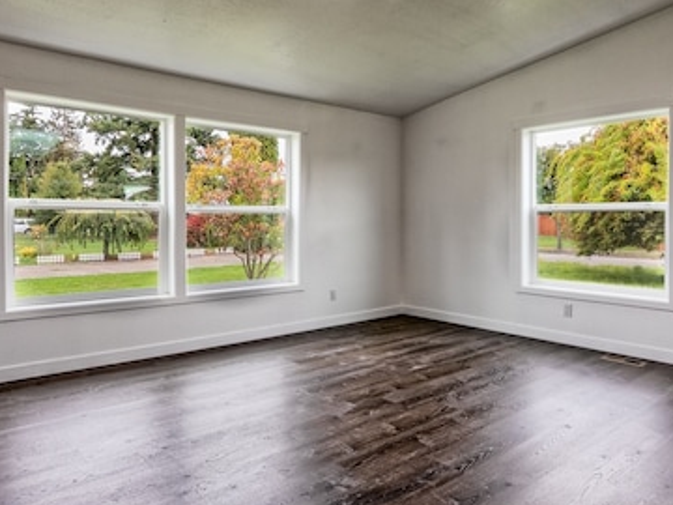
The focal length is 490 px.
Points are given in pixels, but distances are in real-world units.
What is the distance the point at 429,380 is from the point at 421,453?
111 centimetres

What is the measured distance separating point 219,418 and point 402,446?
3.36 ft

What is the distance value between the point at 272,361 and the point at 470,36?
300 centimetres

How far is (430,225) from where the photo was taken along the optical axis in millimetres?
5506

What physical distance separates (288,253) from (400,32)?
7.58ft

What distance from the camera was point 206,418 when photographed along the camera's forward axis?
2767 mm

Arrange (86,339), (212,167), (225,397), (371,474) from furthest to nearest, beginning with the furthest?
(212,167)
(86,339)
(225,397)
(371,474)

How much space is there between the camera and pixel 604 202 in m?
4.25

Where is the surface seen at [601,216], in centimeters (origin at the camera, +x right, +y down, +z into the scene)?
(228, -33, 429)

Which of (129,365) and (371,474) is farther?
(129,365)

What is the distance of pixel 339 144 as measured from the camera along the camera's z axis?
515cm

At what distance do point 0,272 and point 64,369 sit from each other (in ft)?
2.67

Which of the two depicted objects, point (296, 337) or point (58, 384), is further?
point (296, 337)

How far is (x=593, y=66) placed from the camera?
4163mm

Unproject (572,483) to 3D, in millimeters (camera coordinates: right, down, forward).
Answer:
(989, 962, 2132)

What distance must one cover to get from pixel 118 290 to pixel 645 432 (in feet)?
11.8

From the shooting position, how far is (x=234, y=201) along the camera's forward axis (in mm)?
4504

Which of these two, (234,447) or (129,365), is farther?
(129,365)

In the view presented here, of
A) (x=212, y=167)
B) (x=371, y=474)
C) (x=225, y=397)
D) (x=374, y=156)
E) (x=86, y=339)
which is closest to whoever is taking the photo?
(x=371, y=474)

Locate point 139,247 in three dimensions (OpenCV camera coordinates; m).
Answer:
(-1.60, -0.05, 3.94)

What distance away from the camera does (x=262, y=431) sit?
2605 mm

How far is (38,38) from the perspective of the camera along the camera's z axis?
126 inches

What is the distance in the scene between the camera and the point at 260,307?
460 centimetres
